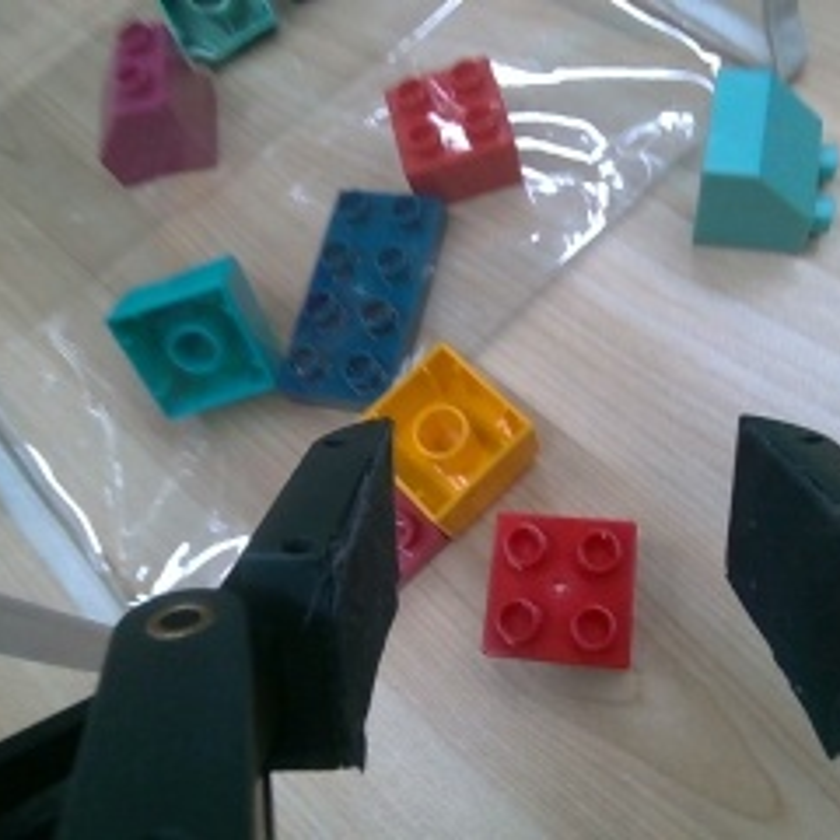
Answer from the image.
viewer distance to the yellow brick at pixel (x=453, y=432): 18.2 centimetres
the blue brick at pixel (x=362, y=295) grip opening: 3.2 centimetres
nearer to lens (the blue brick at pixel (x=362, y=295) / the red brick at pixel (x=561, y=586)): the red brick
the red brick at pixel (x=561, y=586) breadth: 3.1 centimetres
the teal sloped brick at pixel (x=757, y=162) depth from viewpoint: 17.7 centimetres
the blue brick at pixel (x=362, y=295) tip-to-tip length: 6.3 centimetres
